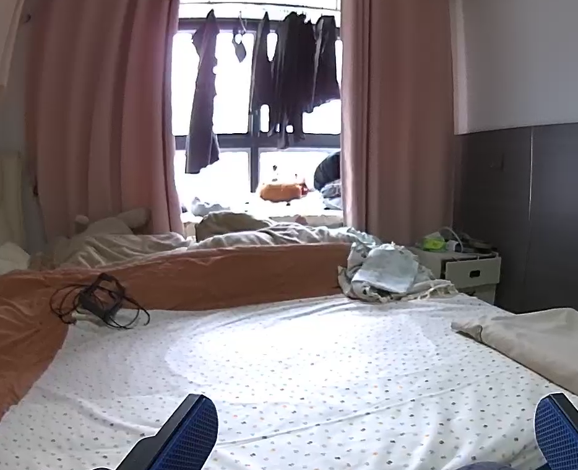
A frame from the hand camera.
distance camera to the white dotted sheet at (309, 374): 2 ft
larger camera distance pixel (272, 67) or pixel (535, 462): Pixel (272, 67)
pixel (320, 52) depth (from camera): 8 ft
